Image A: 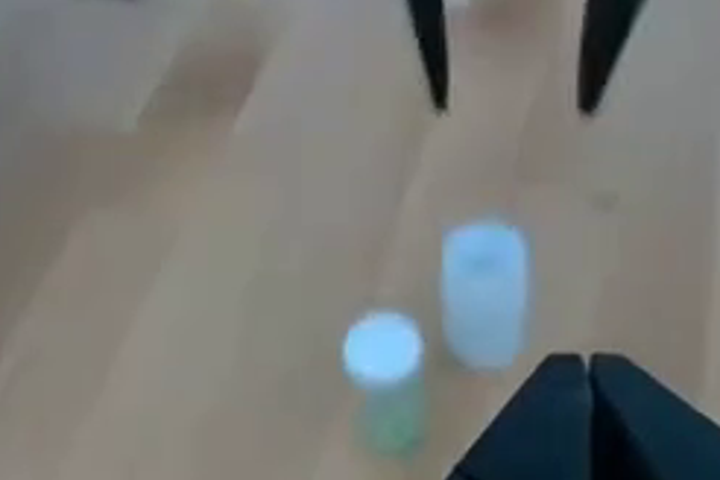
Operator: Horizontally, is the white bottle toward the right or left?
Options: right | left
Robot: right
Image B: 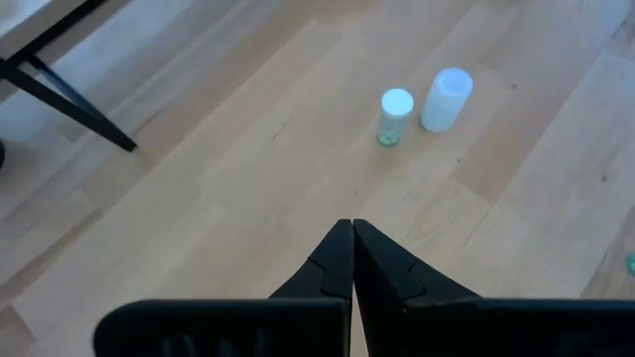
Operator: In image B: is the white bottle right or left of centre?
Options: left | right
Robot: right
